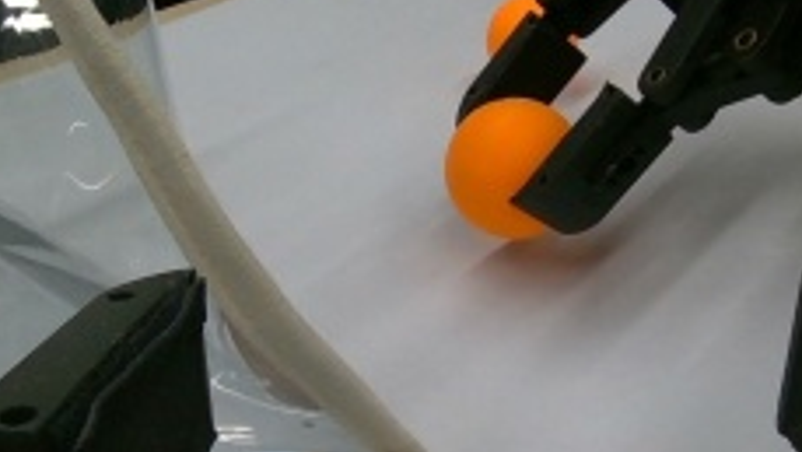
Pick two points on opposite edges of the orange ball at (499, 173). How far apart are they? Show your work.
True size ≈ 3.7 cm
Edge pixels: (486, 230), (517, 100)
Apparent size = √((517 - 486)² + (230 - 100)²) = 134 px
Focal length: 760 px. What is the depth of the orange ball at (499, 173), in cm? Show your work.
Depth = focal length × true size / apparent size = 760 × 3.7 / 134 = 21.0 cm
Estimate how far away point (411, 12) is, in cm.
43.8
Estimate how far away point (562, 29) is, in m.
0.234
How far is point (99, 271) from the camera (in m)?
0.253
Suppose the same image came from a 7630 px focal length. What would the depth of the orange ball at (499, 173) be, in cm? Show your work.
Depth = focal length × true size / apparent size = 7630 × 3.7 / 134 = 210.7 cm
